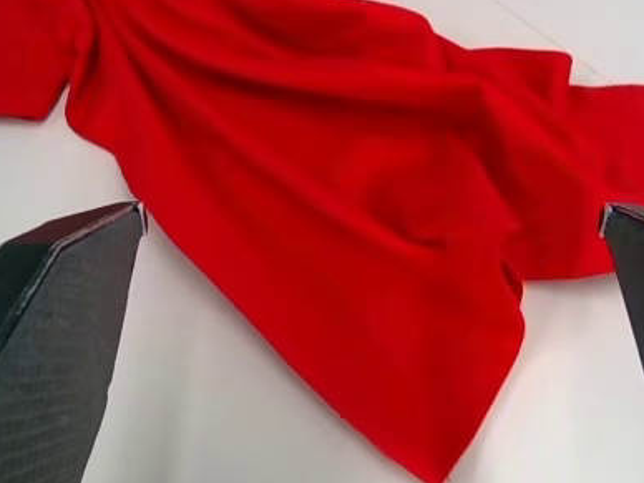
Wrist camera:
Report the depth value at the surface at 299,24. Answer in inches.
11.0in
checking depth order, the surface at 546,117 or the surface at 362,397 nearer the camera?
The surface at 362,397
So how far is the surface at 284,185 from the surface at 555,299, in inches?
4.0in
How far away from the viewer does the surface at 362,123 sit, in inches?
10.0in
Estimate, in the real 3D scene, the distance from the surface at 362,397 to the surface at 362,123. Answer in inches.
4.2in
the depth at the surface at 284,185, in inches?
9.4in
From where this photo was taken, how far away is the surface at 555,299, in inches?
8.6in
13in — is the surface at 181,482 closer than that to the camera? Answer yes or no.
Yes
